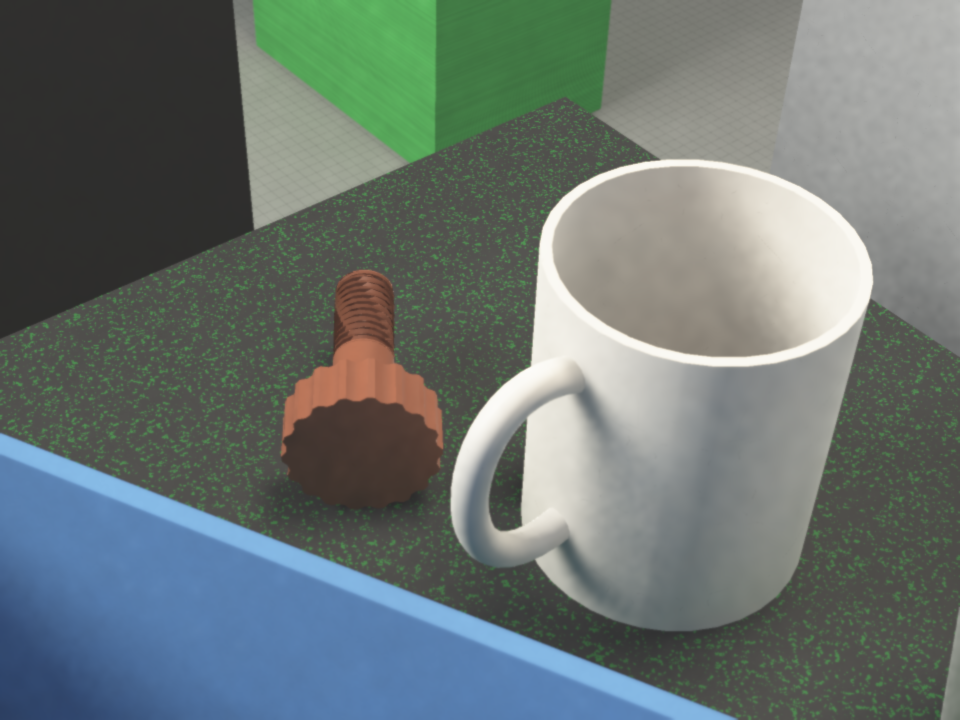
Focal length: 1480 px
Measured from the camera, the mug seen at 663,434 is 0.372 m away.
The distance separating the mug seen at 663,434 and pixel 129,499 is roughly 0.140 m.
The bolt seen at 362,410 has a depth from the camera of 0.425 m.
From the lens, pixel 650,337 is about 0.458 m away.
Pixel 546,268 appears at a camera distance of 0.379 m.
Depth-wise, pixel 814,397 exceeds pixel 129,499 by 0.078 m.
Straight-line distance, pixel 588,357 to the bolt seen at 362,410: 0.084 m.
